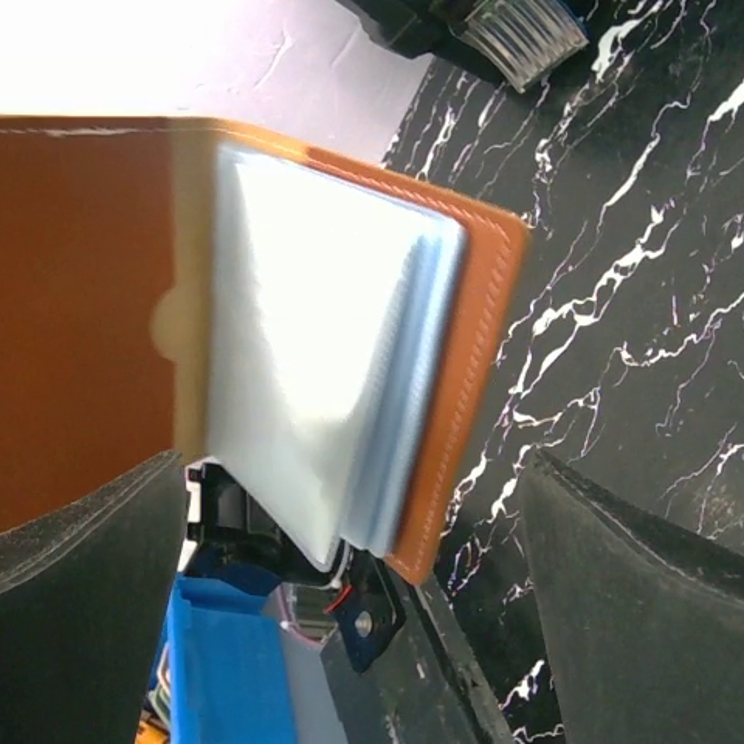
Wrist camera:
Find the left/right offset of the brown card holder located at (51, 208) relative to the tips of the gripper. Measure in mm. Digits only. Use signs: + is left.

64

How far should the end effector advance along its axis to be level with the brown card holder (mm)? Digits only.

41

